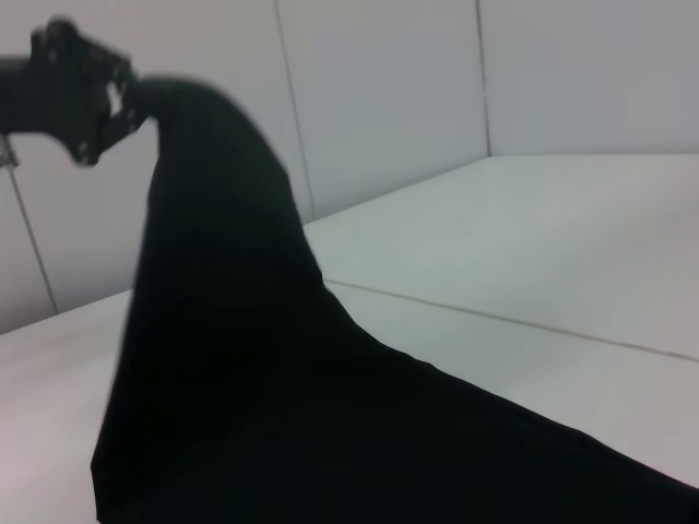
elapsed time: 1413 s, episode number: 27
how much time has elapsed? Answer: the elapsed time is 1413 s.
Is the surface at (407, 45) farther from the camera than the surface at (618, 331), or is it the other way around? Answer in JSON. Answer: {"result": "surface at (407, 45)"}
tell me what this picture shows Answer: a big black shape fills much of the foreground, with a plain white surface and pale panels with thin seams behind it.
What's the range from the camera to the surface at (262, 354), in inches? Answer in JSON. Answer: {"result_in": 20}
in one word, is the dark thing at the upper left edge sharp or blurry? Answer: blurry
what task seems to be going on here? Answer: it's hard to tell for sure, but it might be handling something dark over a white surface.
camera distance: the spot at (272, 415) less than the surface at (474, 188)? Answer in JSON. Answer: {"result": true}
